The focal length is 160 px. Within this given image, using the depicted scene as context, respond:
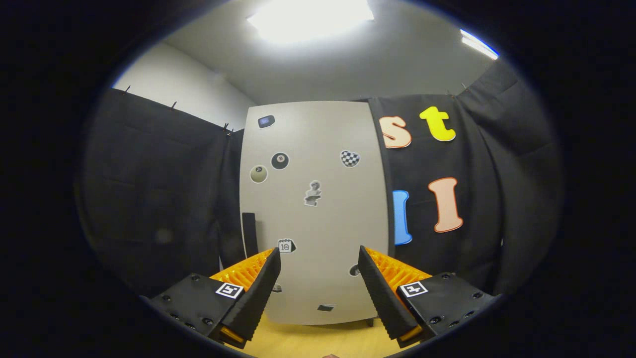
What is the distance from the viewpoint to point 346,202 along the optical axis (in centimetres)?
39.5

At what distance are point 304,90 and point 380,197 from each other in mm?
2265

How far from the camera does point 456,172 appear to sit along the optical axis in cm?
64.0

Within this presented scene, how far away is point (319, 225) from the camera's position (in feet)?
1.249

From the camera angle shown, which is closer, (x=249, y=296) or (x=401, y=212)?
(x=249, y=296)

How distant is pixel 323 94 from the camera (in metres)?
2.011

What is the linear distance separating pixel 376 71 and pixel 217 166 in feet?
6.847

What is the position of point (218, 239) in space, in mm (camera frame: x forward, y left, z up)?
(932, 739, -445)

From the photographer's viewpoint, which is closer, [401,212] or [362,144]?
[362,144]

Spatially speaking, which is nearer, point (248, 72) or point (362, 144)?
point (362, 144)

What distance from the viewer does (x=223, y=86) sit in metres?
1.449

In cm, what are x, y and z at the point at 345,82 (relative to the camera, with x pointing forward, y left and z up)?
(173.4, -30.5, 155.6)

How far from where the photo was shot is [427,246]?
24.78 inches

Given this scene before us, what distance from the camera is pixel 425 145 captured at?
721mm

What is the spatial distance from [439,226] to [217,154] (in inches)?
62.99

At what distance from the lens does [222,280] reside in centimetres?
7.3

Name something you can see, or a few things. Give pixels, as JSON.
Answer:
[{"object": "white wall", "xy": [179, 84]}, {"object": "dark handle", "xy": [249, 232]}, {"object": "bright ceiling lamp", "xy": [308, 17]}, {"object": "wooden floor", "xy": [318, 340]}]

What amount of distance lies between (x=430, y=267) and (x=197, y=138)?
1.770 metres
